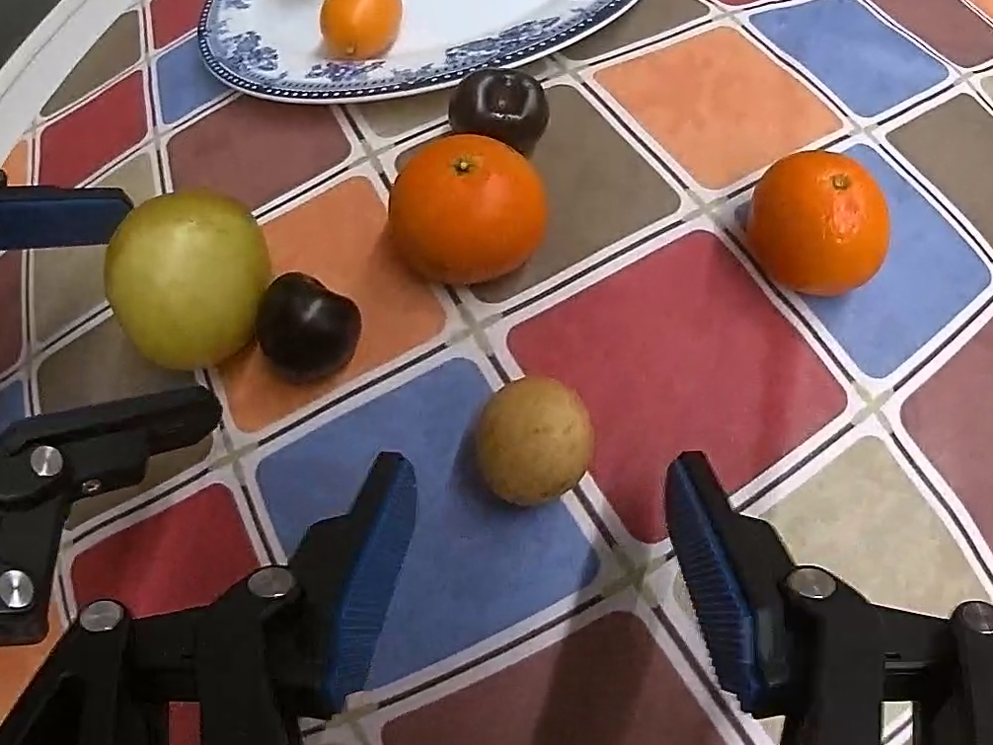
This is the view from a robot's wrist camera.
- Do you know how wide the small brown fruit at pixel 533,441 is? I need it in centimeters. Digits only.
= 2.7
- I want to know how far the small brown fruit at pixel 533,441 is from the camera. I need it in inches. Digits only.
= 4.8
